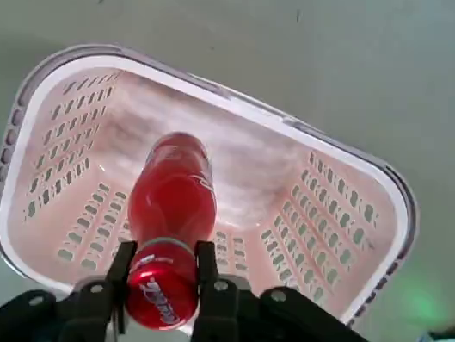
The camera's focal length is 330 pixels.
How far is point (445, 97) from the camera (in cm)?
37.1
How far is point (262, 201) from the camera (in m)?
0.40
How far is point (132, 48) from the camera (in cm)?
36.9
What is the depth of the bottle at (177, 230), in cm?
16.9
